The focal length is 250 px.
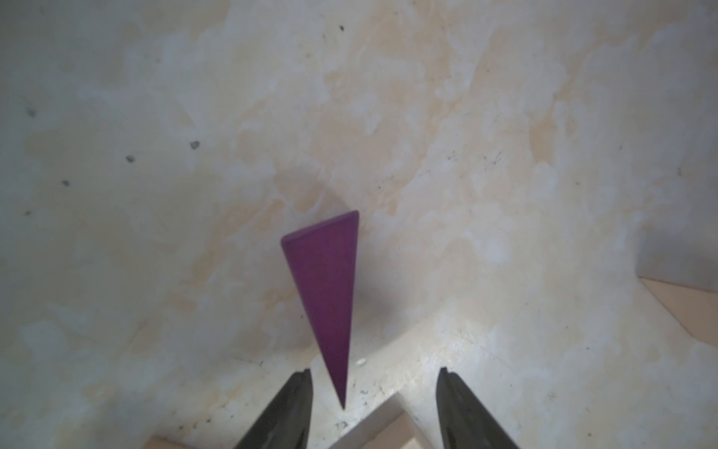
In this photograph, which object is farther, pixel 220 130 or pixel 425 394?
pixel 425 394

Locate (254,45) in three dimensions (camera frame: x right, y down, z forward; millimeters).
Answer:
(-41, -65, 92)

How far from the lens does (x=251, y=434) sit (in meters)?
0.063

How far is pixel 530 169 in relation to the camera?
0.115m

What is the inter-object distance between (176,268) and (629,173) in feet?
0.680

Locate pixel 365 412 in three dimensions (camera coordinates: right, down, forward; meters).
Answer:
(0.000, 0.072, 0.109)

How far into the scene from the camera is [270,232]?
9.8 cm

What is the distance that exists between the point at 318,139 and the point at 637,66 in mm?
153

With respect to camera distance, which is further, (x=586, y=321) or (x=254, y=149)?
(x=586, y=321)

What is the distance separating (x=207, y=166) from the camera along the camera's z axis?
0.304 feet

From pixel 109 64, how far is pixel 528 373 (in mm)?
210

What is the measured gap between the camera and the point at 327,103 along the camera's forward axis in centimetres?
9.8

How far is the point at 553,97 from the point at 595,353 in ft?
0.404

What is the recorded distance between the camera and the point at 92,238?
8.9cm

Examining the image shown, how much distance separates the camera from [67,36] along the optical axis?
0.082 m

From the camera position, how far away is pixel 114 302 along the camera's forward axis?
9.2cm

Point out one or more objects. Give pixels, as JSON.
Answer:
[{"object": "purple wedge", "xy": [326, 296]}]

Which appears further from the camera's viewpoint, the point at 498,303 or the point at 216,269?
the point at 498,303
